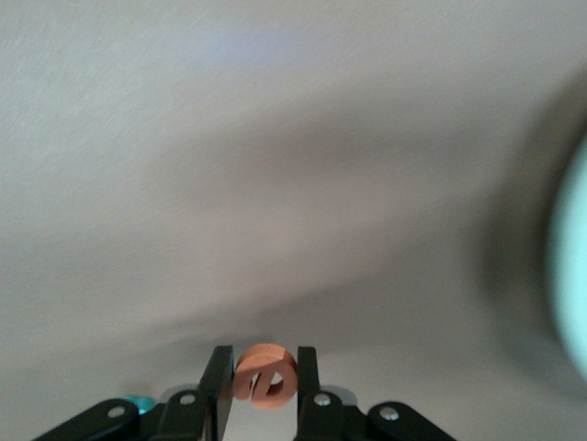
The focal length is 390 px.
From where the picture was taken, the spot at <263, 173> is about 6 in away.
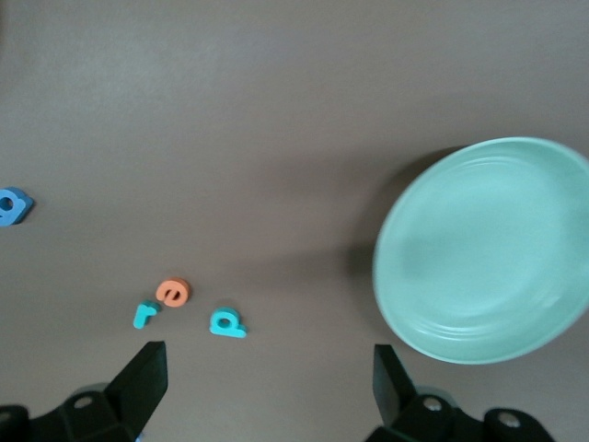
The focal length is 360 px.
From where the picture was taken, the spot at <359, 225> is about 12 in away.
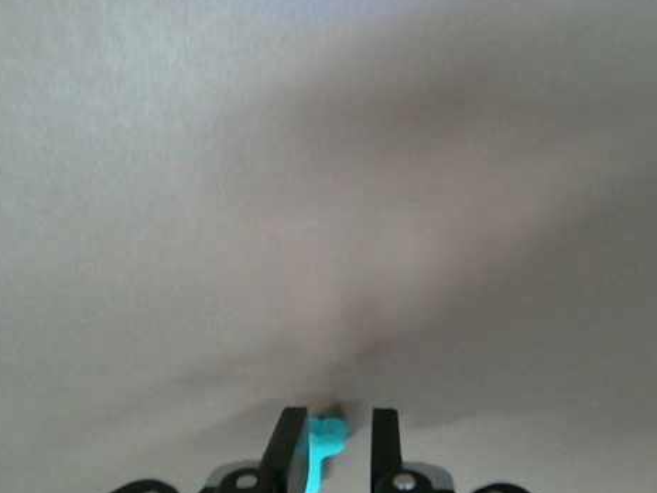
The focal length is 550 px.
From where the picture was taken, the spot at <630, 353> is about 6 in away.
